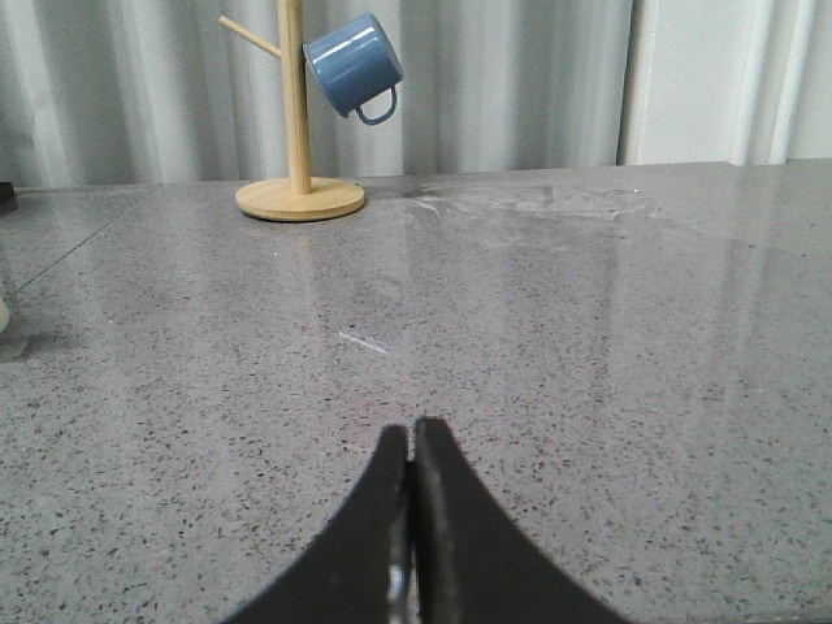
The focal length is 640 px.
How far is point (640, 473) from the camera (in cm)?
25.4
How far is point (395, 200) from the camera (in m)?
0.66
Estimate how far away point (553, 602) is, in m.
0.06
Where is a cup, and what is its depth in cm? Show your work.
Position in the image: (354, 61)
Edges: (325, 93), (396, 55)
Size in pixels = √((396 − 325)² + (93 − 55)²) = 81 px
Real size ≈ 7.2 cm
Distance = focal length × real size / size in pixels = 640 × 7.2 / 81 = 56.9 cm
